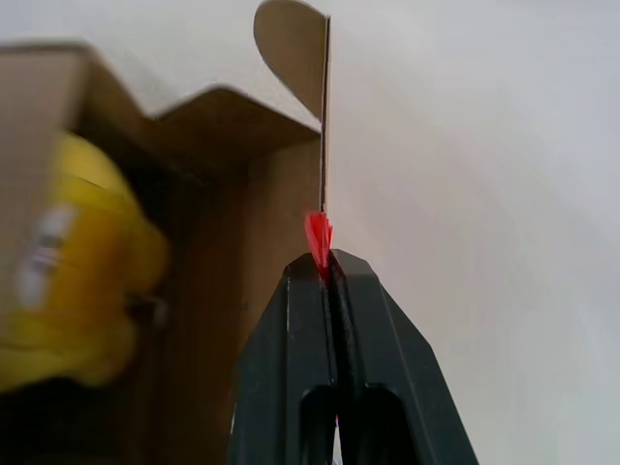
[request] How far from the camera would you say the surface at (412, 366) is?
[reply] Depth: 2.3 in.
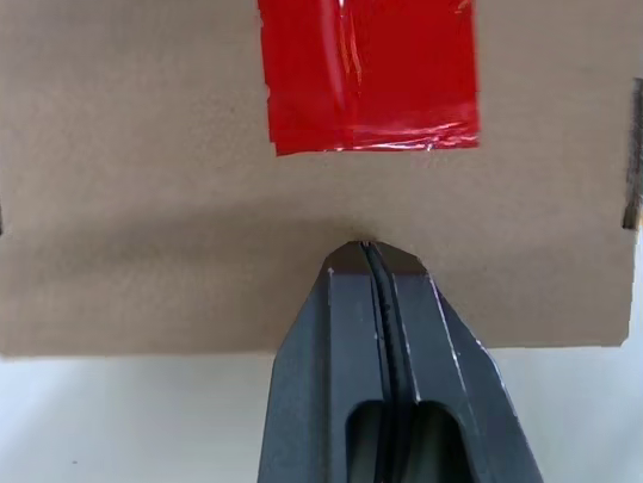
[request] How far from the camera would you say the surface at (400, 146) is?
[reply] Depth: 3.9 in.
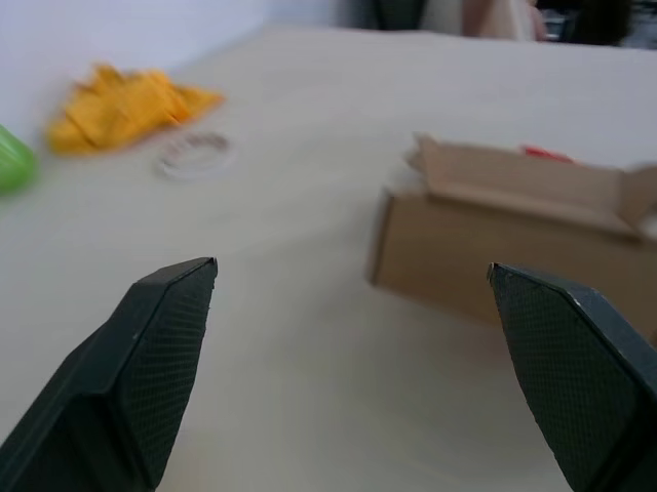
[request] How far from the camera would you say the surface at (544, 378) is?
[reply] Depth: 3.1 in.
